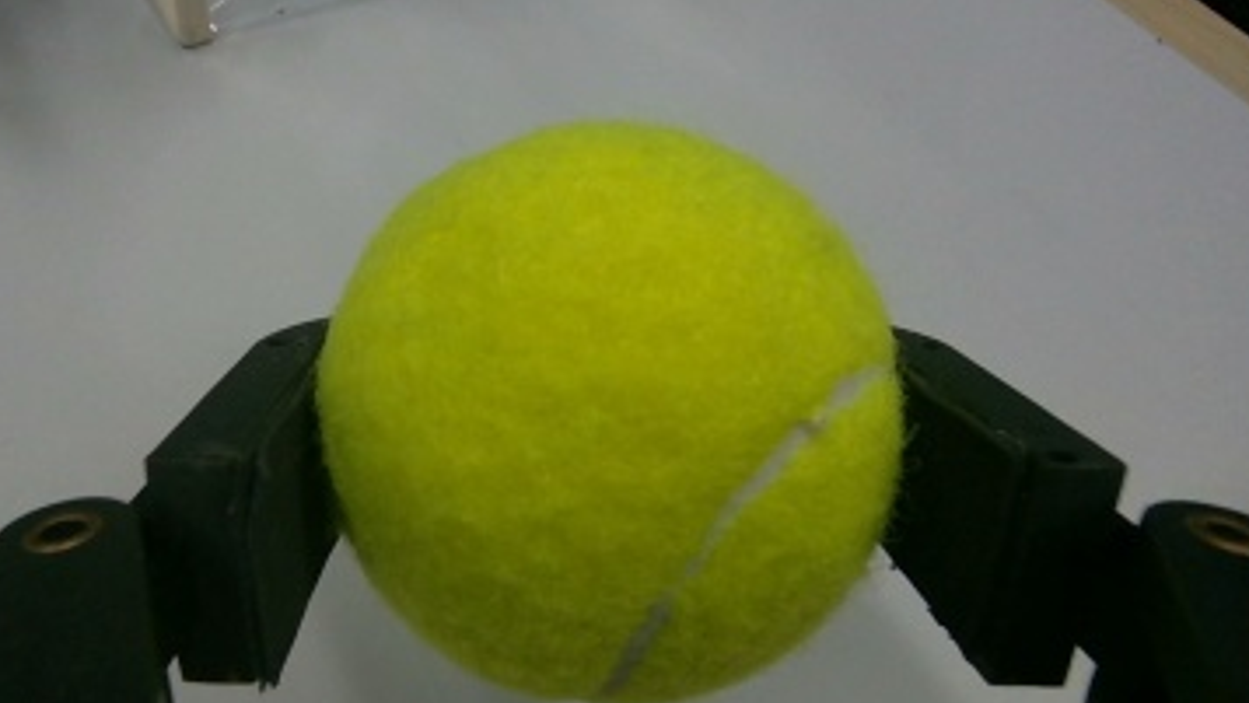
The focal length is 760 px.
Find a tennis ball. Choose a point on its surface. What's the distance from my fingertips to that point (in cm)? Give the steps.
Where the fingertips would meet: at (590, 382), depth ~ 11.2 cm
Tennis ball: at (610, 410), depth ~ 6.7 cm
Forward = object depth - fingertip depth = 6.7 - 11.2 = -4.5 cm
Right of the fingertips ~ -0.2 cm
Down from the fingertips ~ -0.1 cm
Straight-line distance = sqrt(forward**2 + right**2 + down**2) = sqrt((-4.5)**2 + (-0.2)**2 + (-0.1)**2) = 4.5 cm
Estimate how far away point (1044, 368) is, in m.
0.22
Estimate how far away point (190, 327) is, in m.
0.19
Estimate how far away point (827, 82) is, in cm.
27.5
